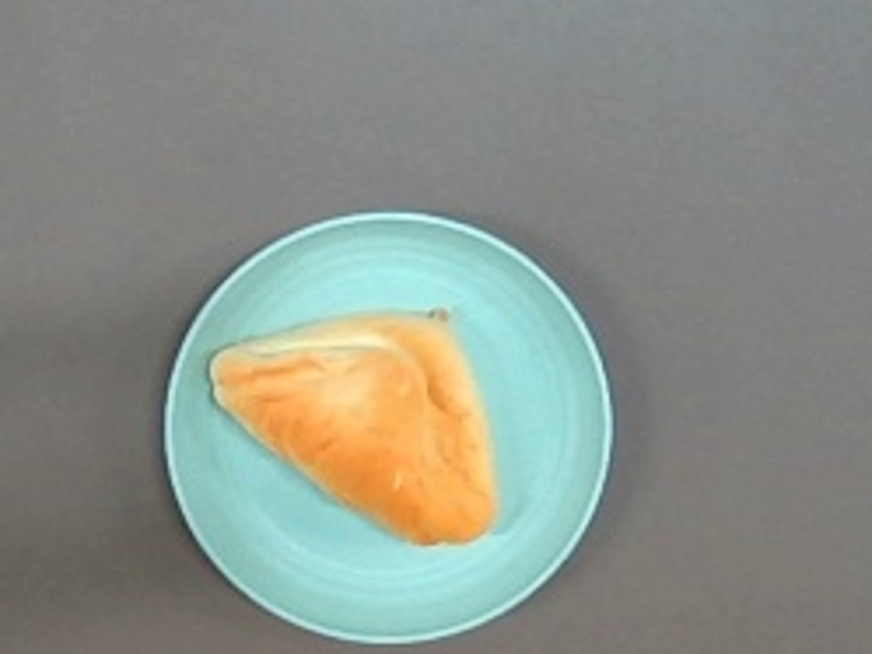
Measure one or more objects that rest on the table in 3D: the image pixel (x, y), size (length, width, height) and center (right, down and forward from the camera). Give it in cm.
1. light blue plate: [278, 540], [19.6, 19.6, 1.9], [-2.2, 4.8, 61.9] cm

